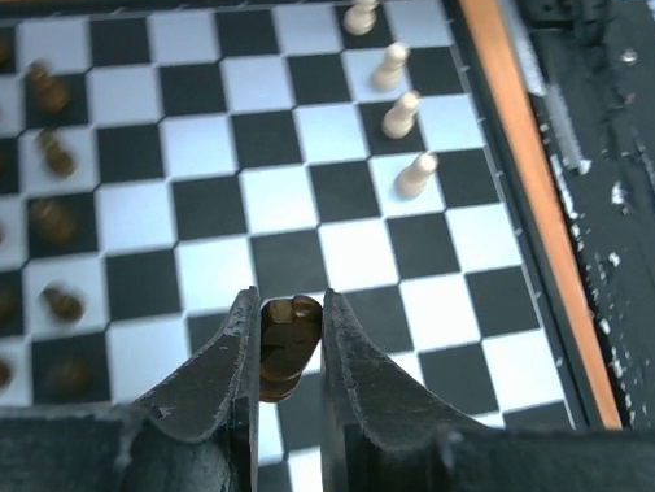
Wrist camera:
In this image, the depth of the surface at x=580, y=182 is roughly 36 cm.
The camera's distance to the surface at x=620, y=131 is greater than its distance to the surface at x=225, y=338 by 27 cm.
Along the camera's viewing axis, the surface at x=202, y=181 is 29 cm out.
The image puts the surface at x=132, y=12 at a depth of 31 cm.
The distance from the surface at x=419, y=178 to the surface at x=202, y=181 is 11 cm.
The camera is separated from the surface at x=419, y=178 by 29 cm.
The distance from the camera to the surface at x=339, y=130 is 31 cm.
